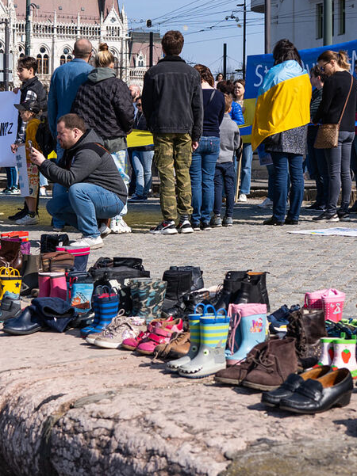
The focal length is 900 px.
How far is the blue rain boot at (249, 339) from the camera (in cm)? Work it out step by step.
Endpoints: (250, 314), (235, 364)
Actual span ≈ 16.6 cm
Span in the image = √((250 − 235)² + (364 − 314)²) = 52 px
Distance from the camera = focal length × actual span / span in the image = 900 × 16.6 / 52 = 287.3 cm
